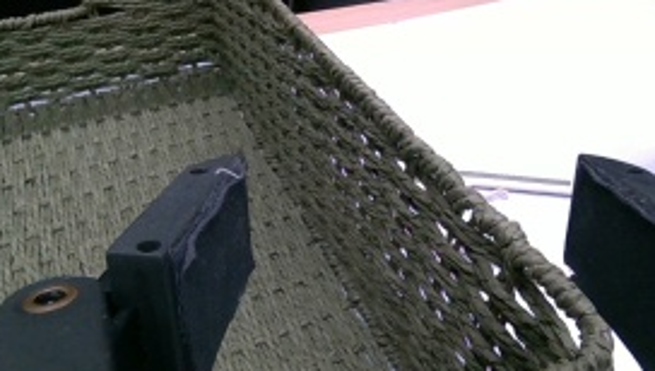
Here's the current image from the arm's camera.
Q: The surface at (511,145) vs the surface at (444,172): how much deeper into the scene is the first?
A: The surface at (511,145) is farther by 0.202 meters.
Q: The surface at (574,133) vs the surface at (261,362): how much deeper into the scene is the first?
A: The surface at (574,133) is farther by 0.138 meters.
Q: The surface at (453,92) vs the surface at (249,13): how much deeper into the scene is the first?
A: The surface at (453,92) is farther by 0.113 meters.
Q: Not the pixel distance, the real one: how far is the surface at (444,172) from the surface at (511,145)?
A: That's roughly 0.225 meters.
